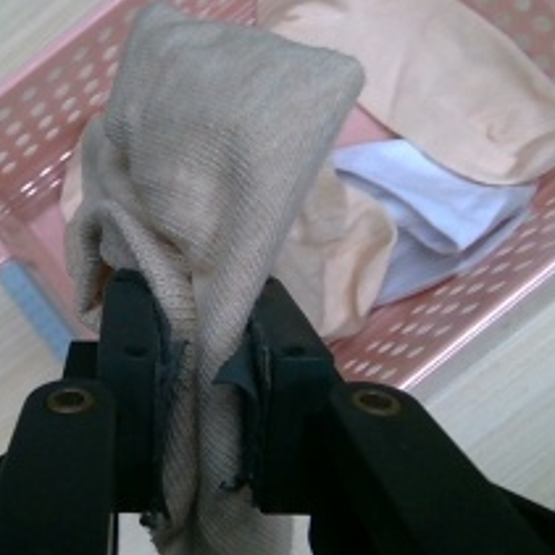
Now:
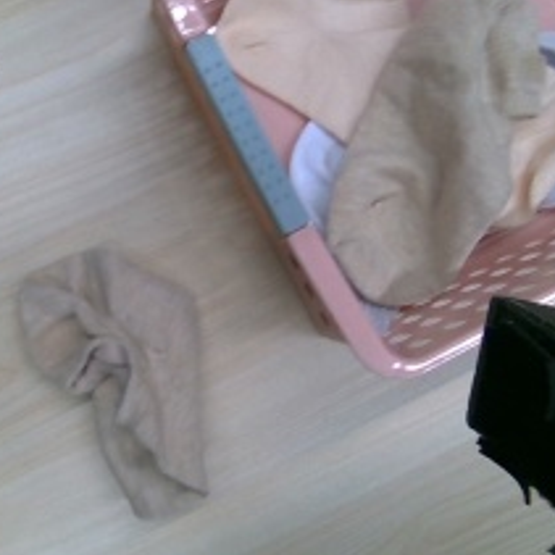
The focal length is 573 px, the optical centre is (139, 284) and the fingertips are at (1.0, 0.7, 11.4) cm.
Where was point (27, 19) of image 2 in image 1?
out of view
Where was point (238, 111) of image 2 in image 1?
[46, 323]
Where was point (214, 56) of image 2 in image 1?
[19, 279]
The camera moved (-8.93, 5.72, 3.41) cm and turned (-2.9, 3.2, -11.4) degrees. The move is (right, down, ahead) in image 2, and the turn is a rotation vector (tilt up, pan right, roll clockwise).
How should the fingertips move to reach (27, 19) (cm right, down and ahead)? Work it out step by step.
Match in image 1: out of view, so can't triangulate
Estimated depth ≈ 29.4 cm
Right of the camera = (x - centre x) · depth / focal length = (27 - 139) · 29.4 / 573 = -5.7 cm
Down from the camera = (y - centre y) · depth / focal length = (19 - 284) · 29.4 / 573 = -13.6 cm
Offset = (right, down, depth) - fingertips = (-5.7, -13.6, 29.4) - (1.0, 0.7, 11.4) = (-6.7, -14.3, 18.0) cm
If I closed now, would that point be between the fingertips? no
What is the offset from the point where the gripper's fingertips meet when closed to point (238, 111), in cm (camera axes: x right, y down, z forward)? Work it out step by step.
Match in image 1: (46, 323)
Lens distortion: small
Corrected for the turn = (46, 323) rotated by (2.9, -3.2, 11.4) degrees = (10, 272)
Disparity in x = 10 - 238 = -228 px
Pixels from centre = 10 - 139 = -129 px
Depth = (focal length · move right - pixels from centre · move ahead) / disparity = (573 · (-8.93) - (-129) · 3.41) / (-228) = (-5116.89 - (-439.89)) / (-228) = -4677 / (-228) = 20.5 cm
Right of the camera = (x - centre x) · depth / focal length = (238 - 139) · 20.5 / 573 = 3.5 cm
Down from the camera = (y - centre y) · depth / focal length = (111 - 284) · 20.5 / 573 = -6.2 cm
Offset = (right, down, depth) - fingertips = (3.5, -6.2, 20.5) - (1.0, 0.7, 11.4) = (2.5, -6.9, 9.1) cm
If I closed now, would that point be between the fingertips? no
